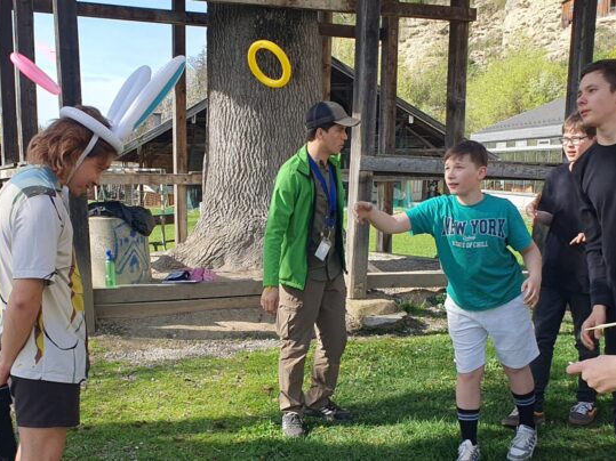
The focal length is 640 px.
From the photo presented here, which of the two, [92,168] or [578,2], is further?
[578,2]

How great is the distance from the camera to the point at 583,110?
304 cm

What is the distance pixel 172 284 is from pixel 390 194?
605 centimetres

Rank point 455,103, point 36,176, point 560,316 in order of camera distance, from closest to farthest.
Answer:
point 36,176
point 560,316
point 455,103

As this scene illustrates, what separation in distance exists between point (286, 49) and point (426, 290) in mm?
3018

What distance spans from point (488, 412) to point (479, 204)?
4.79 feet

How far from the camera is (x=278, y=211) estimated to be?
3.48 meters

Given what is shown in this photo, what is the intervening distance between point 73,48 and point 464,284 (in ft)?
11.5

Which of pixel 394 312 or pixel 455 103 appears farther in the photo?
pixel 455 103

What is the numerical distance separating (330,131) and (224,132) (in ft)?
11.9

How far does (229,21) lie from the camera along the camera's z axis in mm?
6829

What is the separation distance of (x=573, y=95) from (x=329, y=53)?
3.43 m

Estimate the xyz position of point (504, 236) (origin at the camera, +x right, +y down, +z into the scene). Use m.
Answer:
(0.94, 0.03, 3.21)

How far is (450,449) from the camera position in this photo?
11.2 feet

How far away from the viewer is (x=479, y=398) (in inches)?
128

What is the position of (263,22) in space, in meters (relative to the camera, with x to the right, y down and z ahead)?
(-0.48, -2.22, 6.76)

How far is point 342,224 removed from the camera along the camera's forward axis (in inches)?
149

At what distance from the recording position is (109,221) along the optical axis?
610cm

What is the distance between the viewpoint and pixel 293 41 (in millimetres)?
6859

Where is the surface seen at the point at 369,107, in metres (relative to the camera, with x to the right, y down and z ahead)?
(0.53, -1.08, 5.71)

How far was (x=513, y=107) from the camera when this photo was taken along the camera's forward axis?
62913mm

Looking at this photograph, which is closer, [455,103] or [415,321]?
[415,321]

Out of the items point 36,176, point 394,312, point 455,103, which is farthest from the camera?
point 455,103
